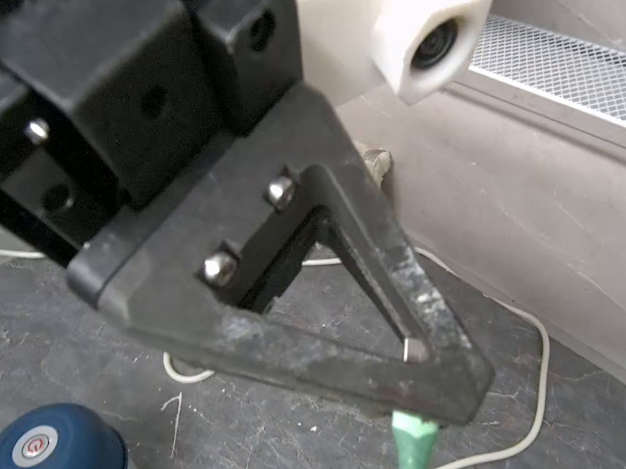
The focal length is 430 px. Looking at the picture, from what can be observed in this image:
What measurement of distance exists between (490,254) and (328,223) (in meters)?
0.523

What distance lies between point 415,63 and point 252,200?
7.4 centimetres

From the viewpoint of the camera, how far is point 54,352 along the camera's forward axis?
534mm

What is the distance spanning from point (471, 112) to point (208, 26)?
488 millimetres

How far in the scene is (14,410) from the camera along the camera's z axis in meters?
0.479

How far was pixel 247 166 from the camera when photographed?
0.098 meters

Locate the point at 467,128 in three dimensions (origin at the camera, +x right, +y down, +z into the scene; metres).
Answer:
(0.193, -0.120, 0.529)

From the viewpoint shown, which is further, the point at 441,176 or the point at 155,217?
the point at 441,176

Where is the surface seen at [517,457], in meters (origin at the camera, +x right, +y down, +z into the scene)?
(0.208, 0.212, 0.396)

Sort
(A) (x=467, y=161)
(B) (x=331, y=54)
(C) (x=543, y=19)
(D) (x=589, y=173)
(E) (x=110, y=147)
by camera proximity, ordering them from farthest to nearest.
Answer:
1. (A) (x=467, y=161)
2. (D) (x=589, y=173)
3. (C) (x=543, y=19)
4. (B) (x=331, y=54)
5. (E) (x=110, y=147)

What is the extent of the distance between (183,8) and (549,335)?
548 mm

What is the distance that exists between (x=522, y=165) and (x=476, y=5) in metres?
0.413

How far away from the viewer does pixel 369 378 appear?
0.086 metres

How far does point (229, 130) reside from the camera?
0.332 feet

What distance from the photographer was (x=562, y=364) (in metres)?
0.470

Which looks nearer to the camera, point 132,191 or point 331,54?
point 132,191

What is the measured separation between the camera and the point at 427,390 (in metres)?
0.087

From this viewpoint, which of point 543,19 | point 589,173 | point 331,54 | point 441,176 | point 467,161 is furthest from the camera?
point 441,176

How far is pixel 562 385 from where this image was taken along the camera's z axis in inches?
17.77

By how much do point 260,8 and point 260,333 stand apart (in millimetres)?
58

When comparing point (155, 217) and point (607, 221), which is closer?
point (155, 217)

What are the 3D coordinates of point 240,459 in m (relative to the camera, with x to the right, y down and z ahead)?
(-0.071, 0.210, 0.419)

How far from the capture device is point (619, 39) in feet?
1.203
